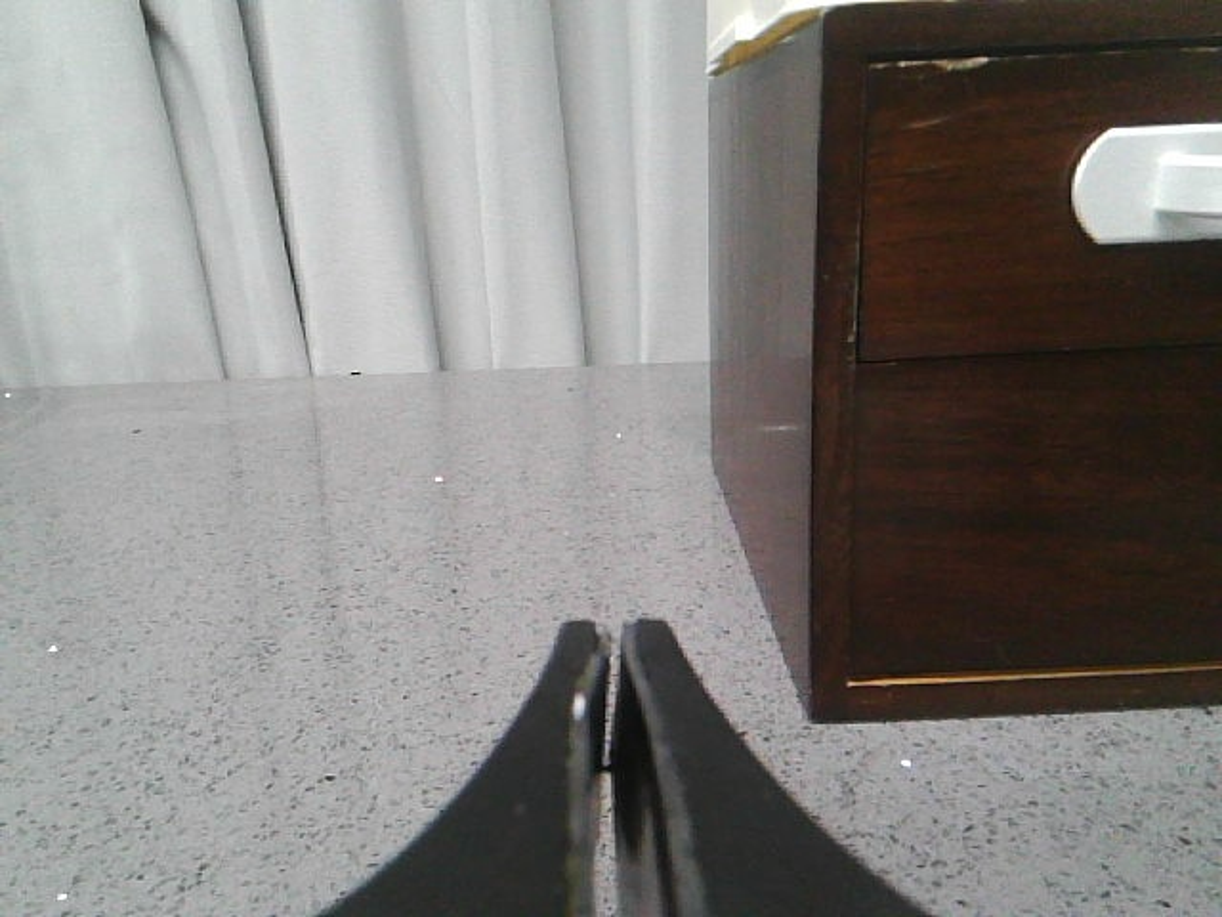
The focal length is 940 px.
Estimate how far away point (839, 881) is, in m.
0.065
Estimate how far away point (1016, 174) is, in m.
0.254
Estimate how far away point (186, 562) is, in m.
0.441
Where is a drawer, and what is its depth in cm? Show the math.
Location: (978, 258)
Endpoints: (1032, 54), (1046, 350)
Apparent size = √((1046 - 1032)² + (350 - 54)²) = 296 px
Actual size ≈ 7.9 cm
Depth = focal length × actual size / apparent size = 940 × 7.9 / 296 = 25.1 cm
